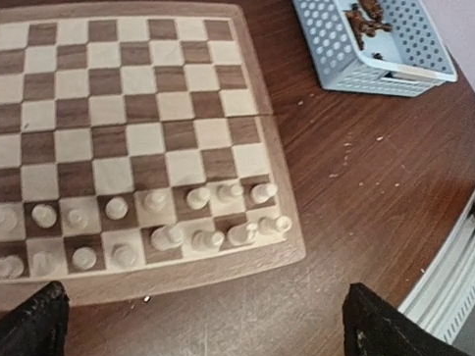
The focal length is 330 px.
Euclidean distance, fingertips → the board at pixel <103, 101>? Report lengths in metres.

Something like 0.223 m.

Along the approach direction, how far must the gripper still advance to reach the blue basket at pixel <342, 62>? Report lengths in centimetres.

About 28.4 cm.

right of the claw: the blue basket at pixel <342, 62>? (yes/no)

yes

